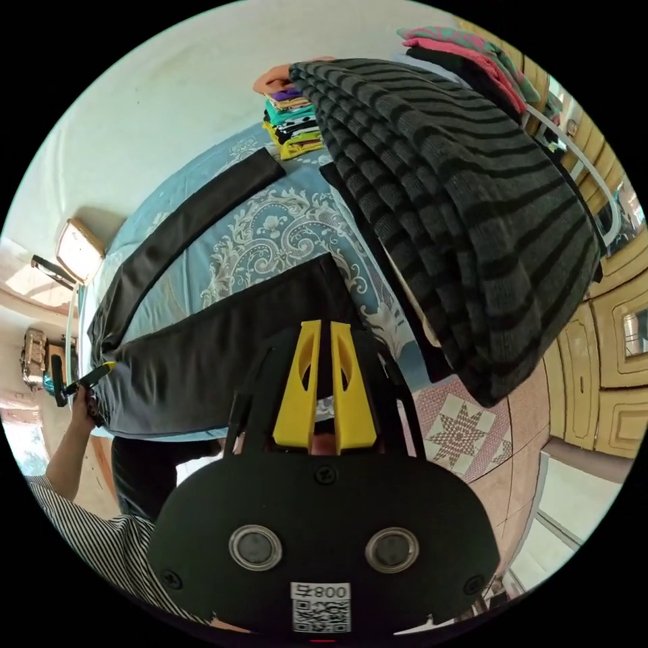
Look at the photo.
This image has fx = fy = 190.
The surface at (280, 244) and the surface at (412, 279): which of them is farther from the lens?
surface at (280, 244)

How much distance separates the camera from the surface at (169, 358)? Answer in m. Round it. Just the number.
0.30

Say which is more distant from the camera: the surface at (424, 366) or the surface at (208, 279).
surface at (208, 279)

